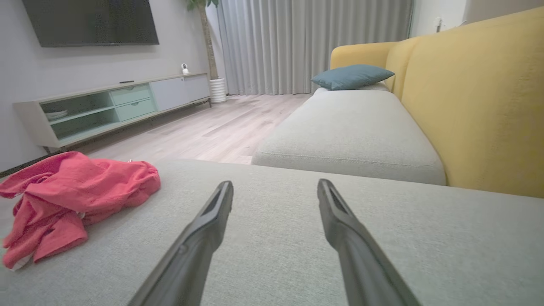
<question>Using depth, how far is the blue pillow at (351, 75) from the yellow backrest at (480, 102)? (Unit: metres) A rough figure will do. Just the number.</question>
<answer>1.2</answer>
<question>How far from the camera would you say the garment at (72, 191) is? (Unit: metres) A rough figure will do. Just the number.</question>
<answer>0.3</answer>
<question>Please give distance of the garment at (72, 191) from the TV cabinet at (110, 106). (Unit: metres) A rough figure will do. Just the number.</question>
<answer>2.1</answer>
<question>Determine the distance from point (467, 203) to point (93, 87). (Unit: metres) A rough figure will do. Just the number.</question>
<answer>2.8</answer>
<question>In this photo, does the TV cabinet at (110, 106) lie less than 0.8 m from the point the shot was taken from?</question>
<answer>nope</answer>
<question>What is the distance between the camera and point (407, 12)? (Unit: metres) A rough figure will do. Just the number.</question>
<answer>2.7</answer>
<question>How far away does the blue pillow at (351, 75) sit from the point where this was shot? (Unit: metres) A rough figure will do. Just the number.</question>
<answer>1.5</answer>
